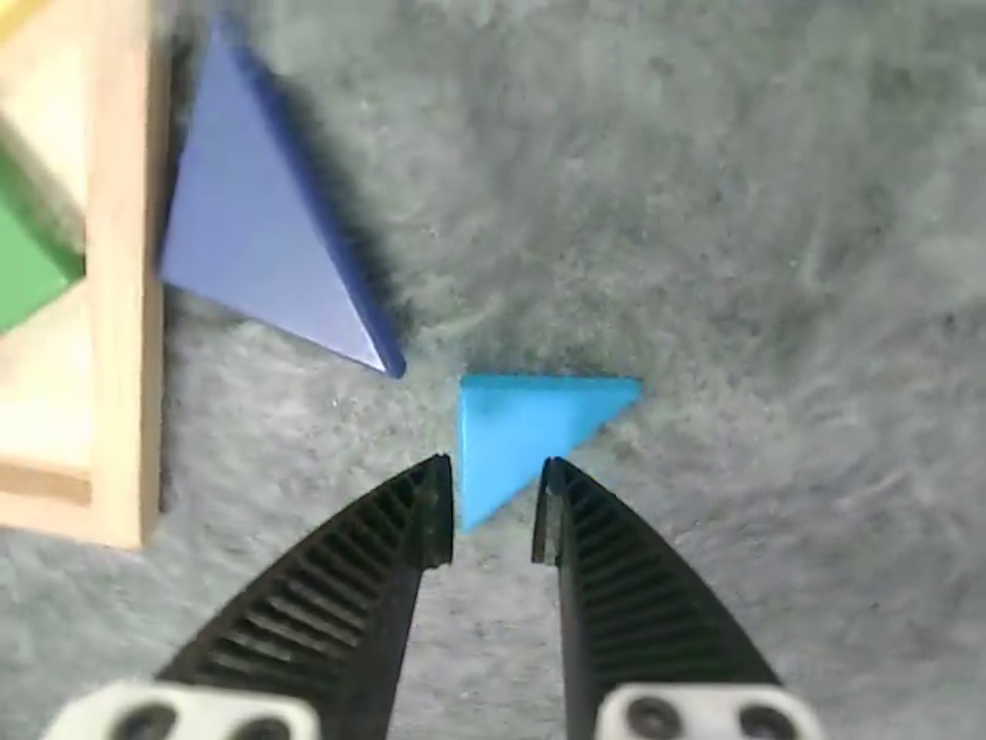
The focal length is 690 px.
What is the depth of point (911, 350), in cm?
13.9
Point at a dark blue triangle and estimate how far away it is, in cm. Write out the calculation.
Pixel: (254, 242)
Edge pixels: (161, 268), (317, 191)
Apparent size = √((317 − 161)² + (268 − 191)²) = 174 px
Actual size ≈ 3.4 cm
Distance from the camera = focal length × actual size / apparent size = 690 × 3.4 / 174 = 13.5 cm
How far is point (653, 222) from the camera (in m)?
0.130
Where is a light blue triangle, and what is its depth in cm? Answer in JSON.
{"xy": [518, 420], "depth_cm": 14.3}
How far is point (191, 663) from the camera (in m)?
0.080
